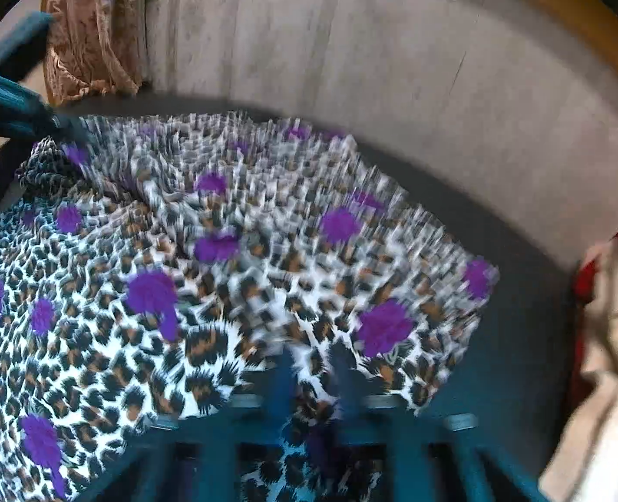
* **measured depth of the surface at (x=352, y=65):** 28.8 cm
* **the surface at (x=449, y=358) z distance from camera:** 13.7 cm
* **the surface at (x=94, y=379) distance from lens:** 8.7 cm
